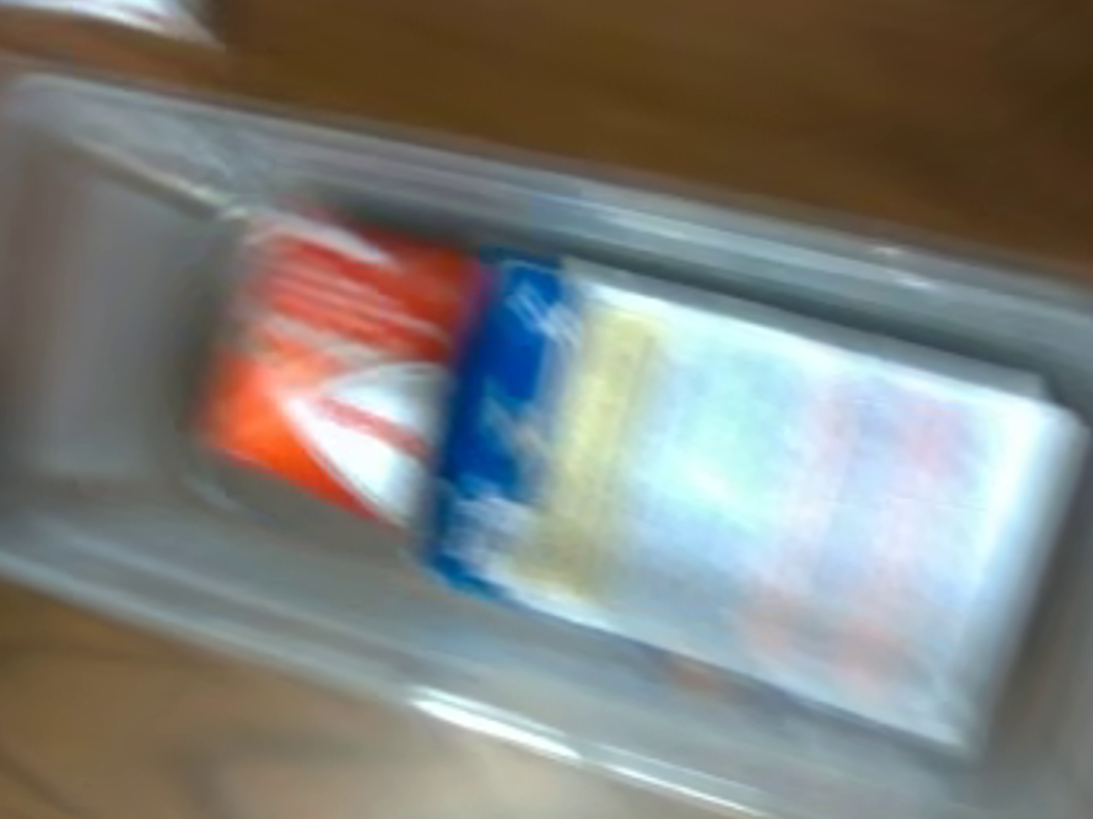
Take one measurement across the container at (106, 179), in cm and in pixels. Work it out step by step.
Physical size ≈ 18.9 cm
Edge pixels: (513, 742), (634, 184)
Size in the image = √((634 - 513)² + (742 - 184)²) = 571 px
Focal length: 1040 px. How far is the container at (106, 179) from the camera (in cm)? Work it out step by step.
Distance from the camera = focal length × physical size / size in the image = 1040 × 18.9 / 571 = 34.4 cm
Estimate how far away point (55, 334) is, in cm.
37.5
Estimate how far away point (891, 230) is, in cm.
31.1
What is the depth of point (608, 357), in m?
0.305
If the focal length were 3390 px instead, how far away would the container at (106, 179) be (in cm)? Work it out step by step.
Distance from the camera = focal length × physical size / size in the image = 3390 × 18.9 / 571 = 112.2 cm
